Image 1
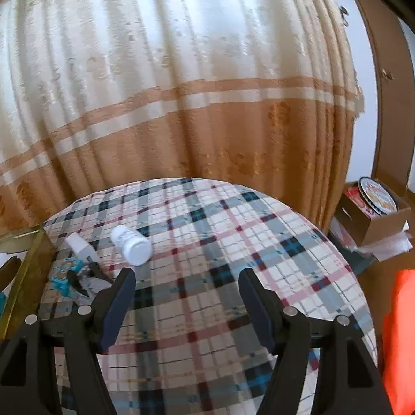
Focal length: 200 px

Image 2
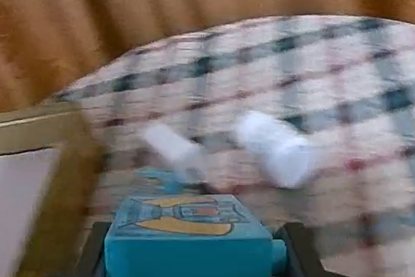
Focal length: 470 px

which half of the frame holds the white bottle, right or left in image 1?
Left

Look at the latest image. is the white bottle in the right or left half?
Right

